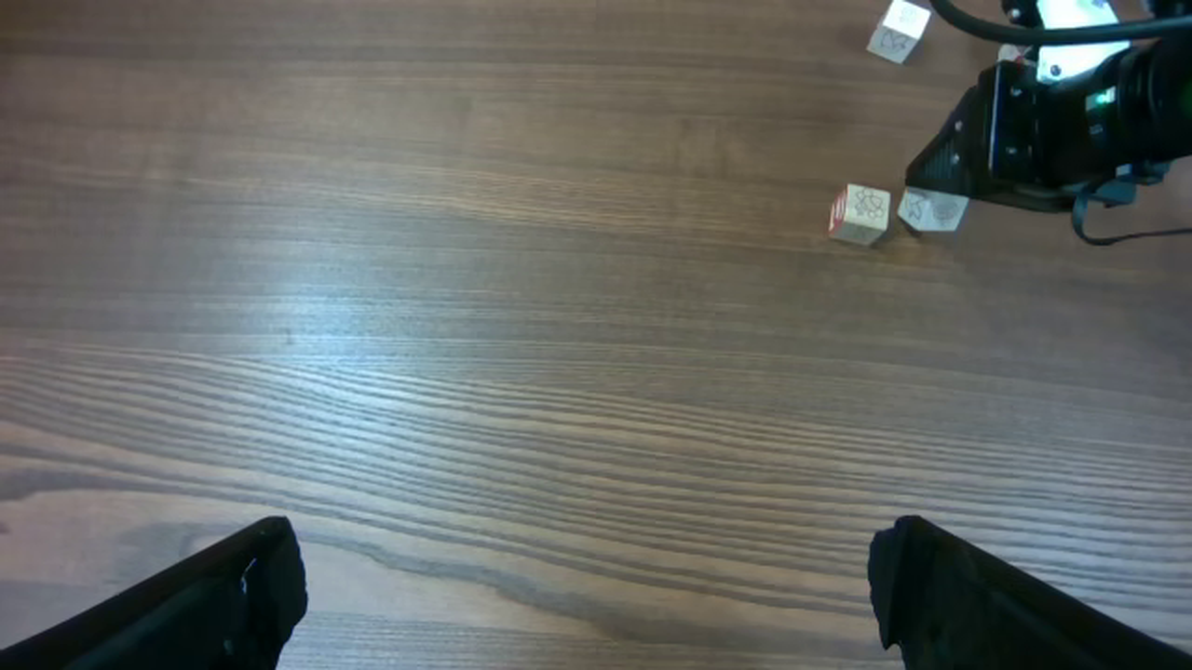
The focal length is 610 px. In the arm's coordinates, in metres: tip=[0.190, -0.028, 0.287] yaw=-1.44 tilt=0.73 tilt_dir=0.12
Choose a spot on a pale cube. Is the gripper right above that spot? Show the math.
Pale cube: at (859, 224)
Going straight down, the gripper lands at: (585, 519)
Offset right in the picture ≈ 0.183 m
Offset up in the picture ≈ 0.195 m
Picture right, in the arm's axes = (cos(yaw), sin(yaw)) = (cos(-1.44), sin(-1.44)) = (0.130, -0.991)
Picture up, in the arm's axes = (-sin(yaw), cos(yaw)) = (0.991, 0.130)
Move = offset right * picture right + offset up * picture up = 0.183 * (0.130, -0.991) + 0.195 * (0.991, 0.130) = (0.217, -0.156) m
Goal = tip + move = (0.190, -0.028) + (0.217, -0.156) = (0.407, -0.184) m
Distance to move = sqrt(0.217^2 + (-0.156)^2) = 0.267 m
Lined up (within 0.02 m)? 0.267 >= 0.02, so no
